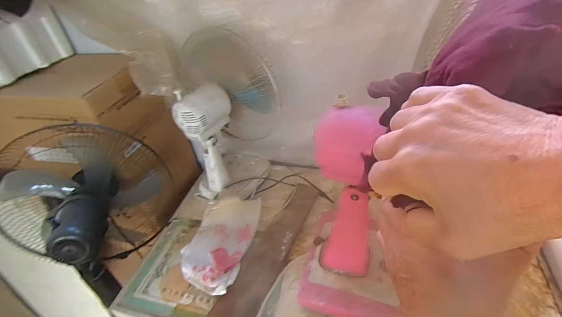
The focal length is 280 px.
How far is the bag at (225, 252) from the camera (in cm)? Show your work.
Edges: (238, 197), (198, 288)
True size ≈ 25.8 cm
Size in pixels = √((238 − 198)² + (288 − 197)²) = 99 px
Distance = focal length × true size / size in pixels = 280 × 25.8 / 99 = 73.0 cm
